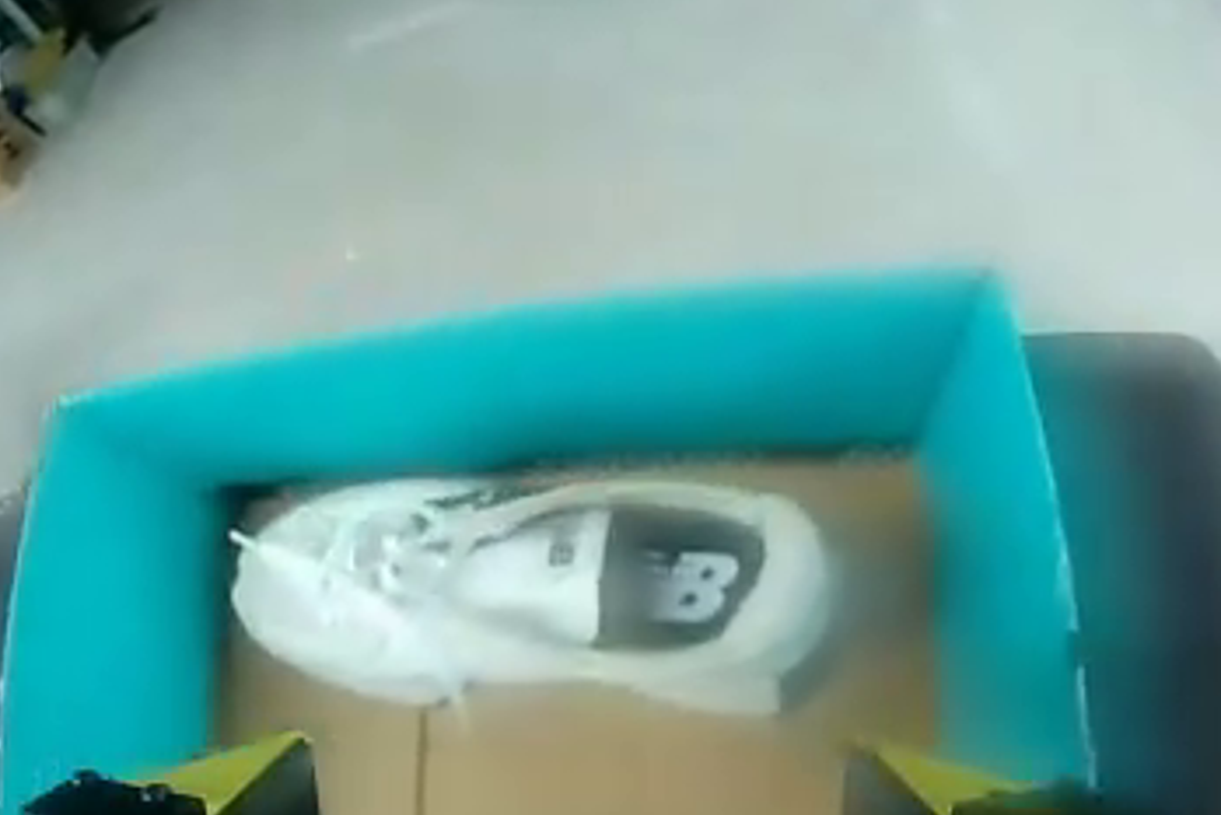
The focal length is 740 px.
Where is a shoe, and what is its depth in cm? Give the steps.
Location: (414, 592)
Edges: (530, 679), (534, 490)
Size in pixels = sqrt((534 - 530)**2 + (679 - 490)**2) = 189 px
Physical size ~ 7.2 cm
Distance = focal length * physical size / size in pixels = 740 * 7.2 / 189 = 28.2 cm
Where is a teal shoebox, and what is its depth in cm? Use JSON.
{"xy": [904, 358], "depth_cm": 25.3}
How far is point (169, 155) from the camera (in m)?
1.884
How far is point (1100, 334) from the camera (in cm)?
34.1
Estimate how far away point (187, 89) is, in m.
2.022
